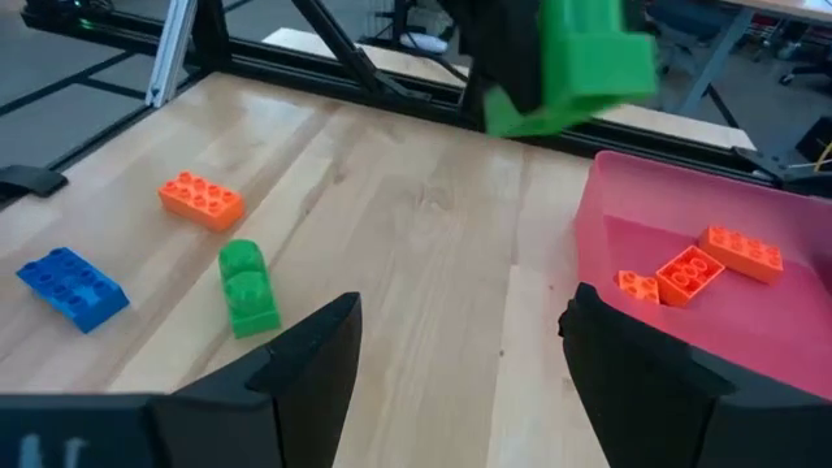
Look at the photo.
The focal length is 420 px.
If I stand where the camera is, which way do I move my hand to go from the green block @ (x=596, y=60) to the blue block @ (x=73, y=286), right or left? left
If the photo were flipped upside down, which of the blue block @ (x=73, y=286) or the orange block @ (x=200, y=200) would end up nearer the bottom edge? the orange block
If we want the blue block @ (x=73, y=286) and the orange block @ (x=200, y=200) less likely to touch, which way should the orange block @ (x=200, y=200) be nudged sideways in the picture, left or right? right
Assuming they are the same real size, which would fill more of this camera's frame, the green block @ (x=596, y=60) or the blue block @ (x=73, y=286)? the green block
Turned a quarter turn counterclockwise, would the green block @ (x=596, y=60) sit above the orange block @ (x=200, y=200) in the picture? yes
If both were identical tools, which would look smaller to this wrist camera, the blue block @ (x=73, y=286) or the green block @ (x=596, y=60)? the blue block
